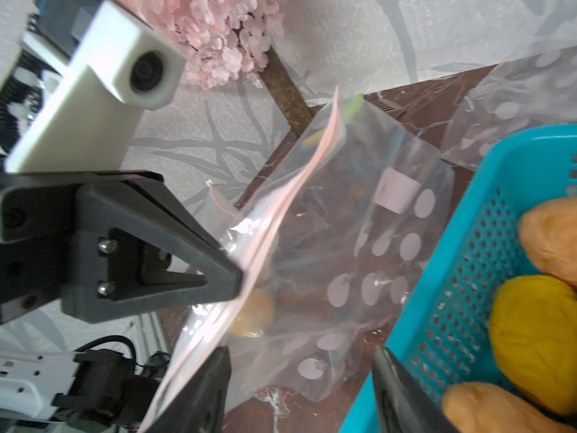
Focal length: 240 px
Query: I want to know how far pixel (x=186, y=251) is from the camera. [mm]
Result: 120
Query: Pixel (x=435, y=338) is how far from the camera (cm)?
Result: 17.9
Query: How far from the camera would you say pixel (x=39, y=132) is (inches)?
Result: 4.3
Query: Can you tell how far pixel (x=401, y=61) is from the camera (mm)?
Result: 529
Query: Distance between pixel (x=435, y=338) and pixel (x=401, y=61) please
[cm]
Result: 55.4
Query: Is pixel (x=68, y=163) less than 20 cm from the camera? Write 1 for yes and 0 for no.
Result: 1
